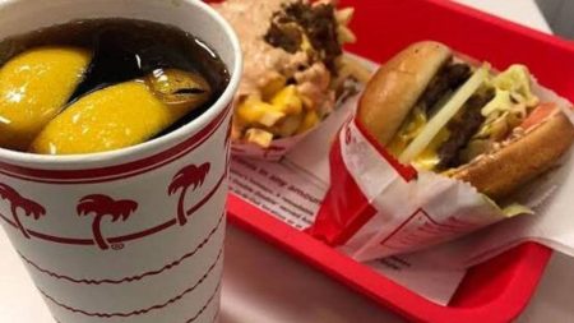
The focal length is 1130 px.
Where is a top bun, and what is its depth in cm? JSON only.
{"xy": [399, 88], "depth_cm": 76.5}
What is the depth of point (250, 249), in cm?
72.2
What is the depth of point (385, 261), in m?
0.751
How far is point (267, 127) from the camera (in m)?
0.775
